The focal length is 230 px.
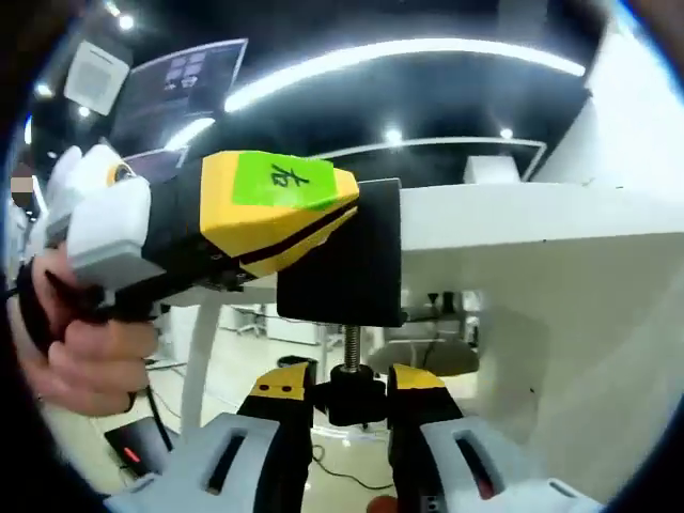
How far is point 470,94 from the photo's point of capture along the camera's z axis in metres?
1.93

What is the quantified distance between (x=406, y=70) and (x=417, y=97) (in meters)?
0.44

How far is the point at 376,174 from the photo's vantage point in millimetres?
3690

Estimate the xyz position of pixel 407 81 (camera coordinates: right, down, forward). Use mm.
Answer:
(621, -1980, 1935)

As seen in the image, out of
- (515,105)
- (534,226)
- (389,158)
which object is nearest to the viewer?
(534,226)

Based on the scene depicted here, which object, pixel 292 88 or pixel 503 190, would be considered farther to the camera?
pixel 292 88

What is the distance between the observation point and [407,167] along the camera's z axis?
3.45m

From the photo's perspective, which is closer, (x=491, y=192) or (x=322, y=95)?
(x=491, y=192)

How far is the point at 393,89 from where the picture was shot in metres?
2.07

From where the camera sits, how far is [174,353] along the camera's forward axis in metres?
1.33

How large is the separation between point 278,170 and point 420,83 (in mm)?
2828

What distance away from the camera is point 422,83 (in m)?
1.93

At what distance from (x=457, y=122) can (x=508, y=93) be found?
88.8cm

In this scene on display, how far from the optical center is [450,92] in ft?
6.50

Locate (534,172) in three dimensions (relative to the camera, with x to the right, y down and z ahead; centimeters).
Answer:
(314.2, -145.1, 274.9)

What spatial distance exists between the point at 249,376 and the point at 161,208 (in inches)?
78.70

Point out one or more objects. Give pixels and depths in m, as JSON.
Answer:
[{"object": "black fixture", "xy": [344, 257], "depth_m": 0.079}, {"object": "white table", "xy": [513, 214], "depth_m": 0.065}]

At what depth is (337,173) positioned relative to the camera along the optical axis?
66 millimetres
